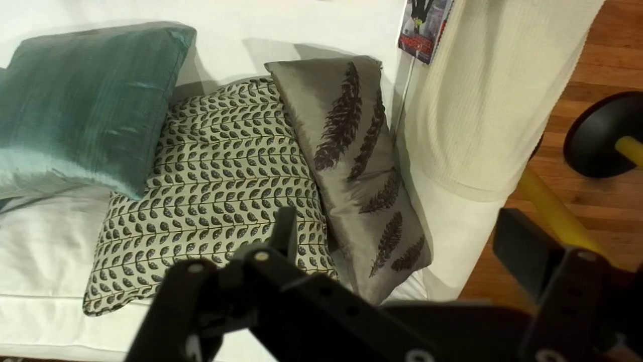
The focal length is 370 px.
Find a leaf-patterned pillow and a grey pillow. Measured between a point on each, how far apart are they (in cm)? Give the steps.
Leaf-patterned pillow: pixel (216, 166), depth ≈ 65.2 cm
Grey pillow: pixel (346, 193), depth ≈ 69.5 cm
Gap across the image ≈ 23.9 cm
Depth gap = 69.5 - 65.2 = 4.3 cm
Straight-line distance = √(gap across the image² + depth gap²) = √(23.9² + 4.3²) = 24.3 cm
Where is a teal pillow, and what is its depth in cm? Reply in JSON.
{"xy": [91, 106], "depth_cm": 57.7}
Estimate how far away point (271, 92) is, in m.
0.74
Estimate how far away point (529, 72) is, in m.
0.63
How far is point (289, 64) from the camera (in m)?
0.71
